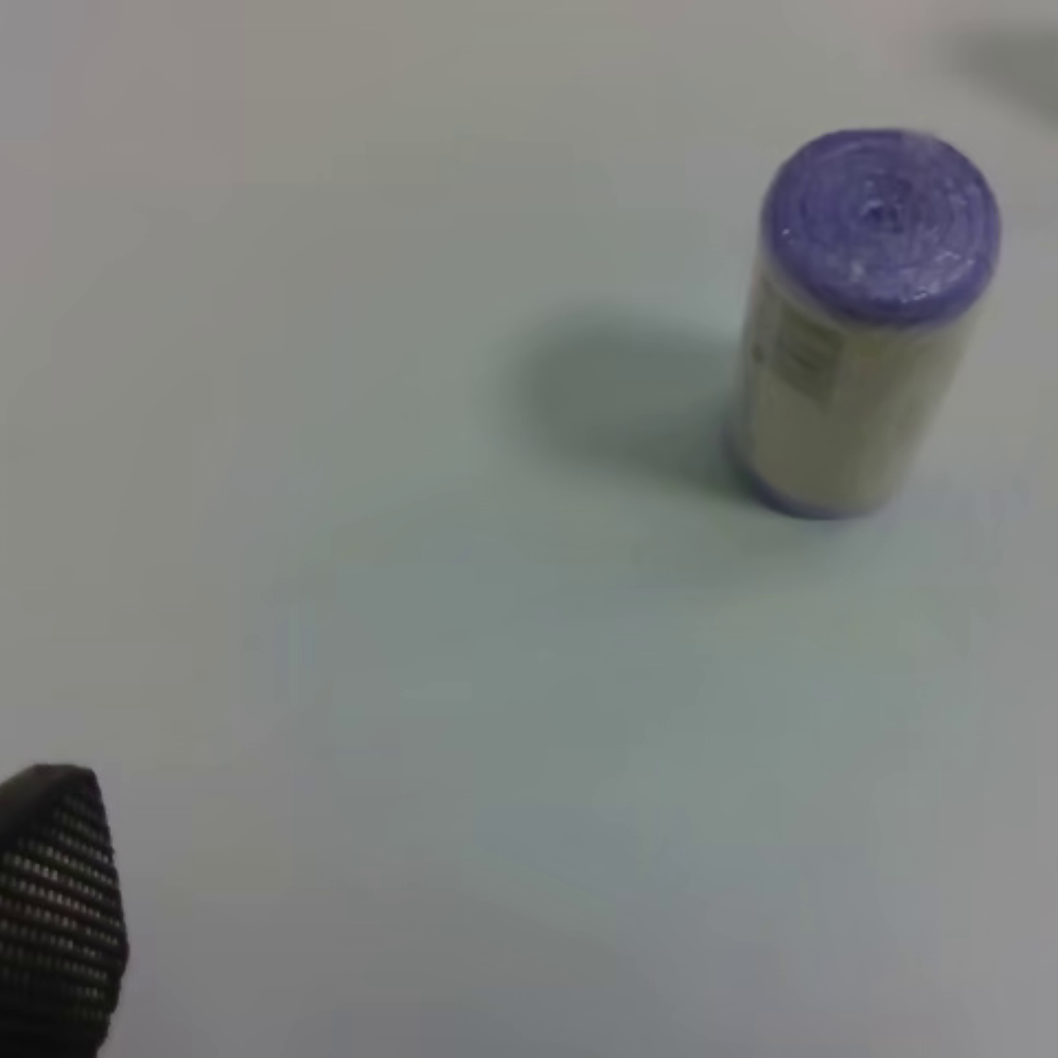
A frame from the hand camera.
Input: The purple lid located at (x=882, y=221) width? No need to be exact.
Output: 6 cm
Input: I'd like the distance from the camera to the purple lid located at (x=882, y=221).
(A) 51 cm
(B) 35 cm
(C) 24 cm
Output: B
